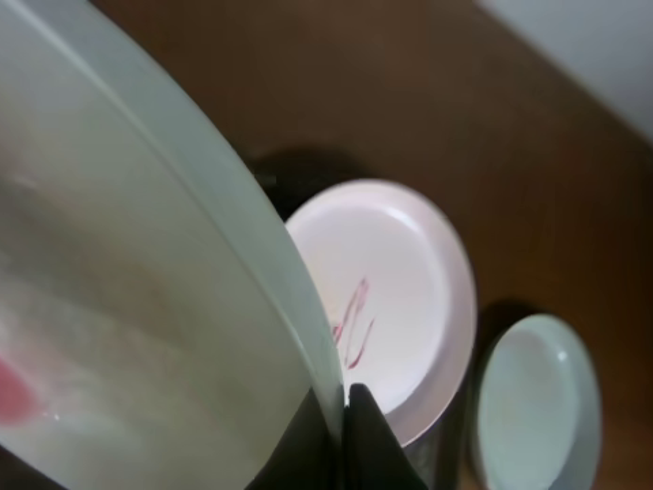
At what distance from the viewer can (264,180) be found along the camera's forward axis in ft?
1.018

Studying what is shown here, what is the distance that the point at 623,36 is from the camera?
19.82 inches

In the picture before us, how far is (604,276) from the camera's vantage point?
0.536 metres

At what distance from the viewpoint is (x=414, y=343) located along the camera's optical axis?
0.340 meters

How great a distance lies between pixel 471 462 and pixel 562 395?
5.95 inches

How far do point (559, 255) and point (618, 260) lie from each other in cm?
13.6

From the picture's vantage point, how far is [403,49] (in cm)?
41.0

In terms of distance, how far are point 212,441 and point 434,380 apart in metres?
0.237

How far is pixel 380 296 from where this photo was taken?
0.328m

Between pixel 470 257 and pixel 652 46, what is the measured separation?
1.215ft

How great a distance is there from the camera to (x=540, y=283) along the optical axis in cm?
46.3

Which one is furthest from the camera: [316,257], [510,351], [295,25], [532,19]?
[532,19]

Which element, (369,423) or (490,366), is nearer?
(369,423)

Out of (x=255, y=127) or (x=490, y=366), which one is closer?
(x=255, y=127)

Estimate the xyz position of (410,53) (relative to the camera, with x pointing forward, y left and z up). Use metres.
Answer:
(0.415, -0.080, 0.182)

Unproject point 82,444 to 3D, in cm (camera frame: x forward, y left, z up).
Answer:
(15.8, 8.6, -7.1)

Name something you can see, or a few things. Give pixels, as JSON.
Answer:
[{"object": "smeared plate", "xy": [68, 272]}]

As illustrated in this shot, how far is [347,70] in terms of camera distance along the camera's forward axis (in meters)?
0.370
